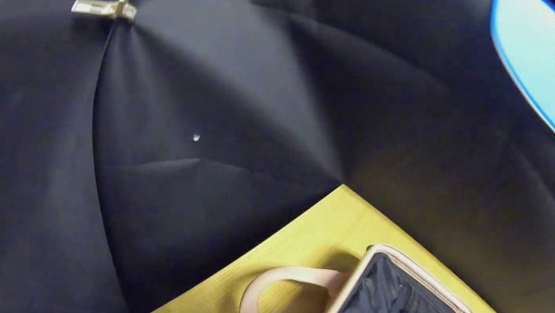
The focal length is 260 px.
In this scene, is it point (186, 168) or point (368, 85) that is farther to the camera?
point (186, 168)

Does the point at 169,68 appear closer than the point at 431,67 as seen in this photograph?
No

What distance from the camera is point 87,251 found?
37.0 cm

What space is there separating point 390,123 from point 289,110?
0.174 m

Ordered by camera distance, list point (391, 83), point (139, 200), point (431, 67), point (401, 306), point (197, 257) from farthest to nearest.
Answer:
point (197, 257)
point (139, 200)
point (391, 83)
point (431, 67)
point (401, 306)

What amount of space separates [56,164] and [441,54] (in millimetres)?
574

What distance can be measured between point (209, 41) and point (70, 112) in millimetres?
238

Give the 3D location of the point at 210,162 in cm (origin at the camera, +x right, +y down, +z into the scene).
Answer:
(-12.4, 1.0, 47.4)

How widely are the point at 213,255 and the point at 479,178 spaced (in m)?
0.574

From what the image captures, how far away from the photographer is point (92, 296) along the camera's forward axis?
0.389 meters

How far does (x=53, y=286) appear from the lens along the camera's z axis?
317 mm

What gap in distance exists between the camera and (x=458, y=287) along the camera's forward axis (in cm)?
36.2

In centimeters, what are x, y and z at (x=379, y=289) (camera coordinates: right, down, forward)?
(11.7, 15.9, 23.2)

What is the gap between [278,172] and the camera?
0.516 m

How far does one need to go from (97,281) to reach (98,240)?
128 millimetres

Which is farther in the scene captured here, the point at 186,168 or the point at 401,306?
the point at 186,168

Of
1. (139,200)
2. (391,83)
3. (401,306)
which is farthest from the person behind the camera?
(139,200)

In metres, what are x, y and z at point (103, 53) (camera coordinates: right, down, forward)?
(-0.239, -0.184, 0.279)

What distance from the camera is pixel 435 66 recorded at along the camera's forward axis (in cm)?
28.3

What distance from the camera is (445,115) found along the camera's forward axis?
1.009 feet

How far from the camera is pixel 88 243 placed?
37.0 centimetres

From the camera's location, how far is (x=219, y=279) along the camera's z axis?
262mm

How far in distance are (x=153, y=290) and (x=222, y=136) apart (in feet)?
1.496
